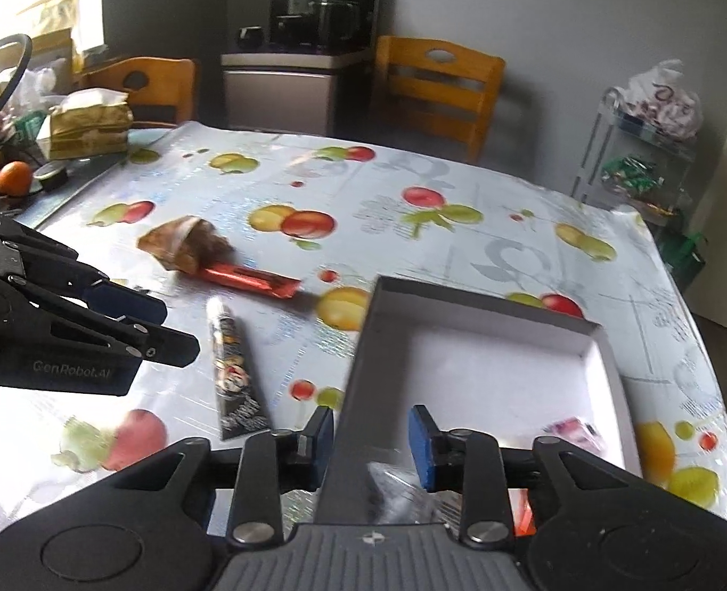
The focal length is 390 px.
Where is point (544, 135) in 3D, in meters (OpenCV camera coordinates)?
(0.639, -0.583, 1.234)

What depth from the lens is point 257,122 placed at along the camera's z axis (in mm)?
1184

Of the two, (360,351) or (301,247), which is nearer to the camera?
(360,351)

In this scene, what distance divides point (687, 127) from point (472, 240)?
3.347ft

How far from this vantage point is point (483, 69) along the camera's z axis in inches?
42.95

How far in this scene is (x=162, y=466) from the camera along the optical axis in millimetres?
72

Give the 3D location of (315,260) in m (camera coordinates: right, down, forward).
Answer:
(-0.047, -0.034, 0.384)

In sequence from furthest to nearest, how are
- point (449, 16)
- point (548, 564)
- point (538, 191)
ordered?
point (449, 16) → point (538, 191) → point (548, 564)

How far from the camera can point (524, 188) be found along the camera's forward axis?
553mm

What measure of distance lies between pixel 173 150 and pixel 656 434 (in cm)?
75.5

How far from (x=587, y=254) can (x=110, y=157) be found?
2.530ft

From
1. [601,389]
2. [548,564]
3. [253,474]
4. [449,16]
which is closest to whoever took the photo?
[548,564]

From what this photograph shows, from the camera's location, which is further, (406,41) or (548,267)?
(406,41)

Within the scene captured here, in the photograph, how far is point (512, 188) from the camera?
1.805 feet

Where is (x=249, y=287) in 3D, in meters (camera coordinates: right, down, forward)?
(-0.098, -0.008, 0.334)

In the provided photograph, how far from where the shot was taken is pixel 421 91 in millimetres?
1211

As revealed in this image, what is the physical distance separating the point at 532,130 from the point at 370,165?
98.9cm

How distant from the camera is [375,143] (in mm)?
1386

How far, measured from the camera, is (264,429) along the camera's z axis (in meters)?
0.239

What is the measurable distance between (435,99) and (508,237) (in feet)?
3.177

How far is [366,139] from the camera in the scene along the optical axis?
4.536ft

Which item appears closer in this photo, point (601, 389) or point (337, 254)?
point (601, 389)

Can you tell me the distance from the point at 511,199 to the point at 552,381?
12.55 inches
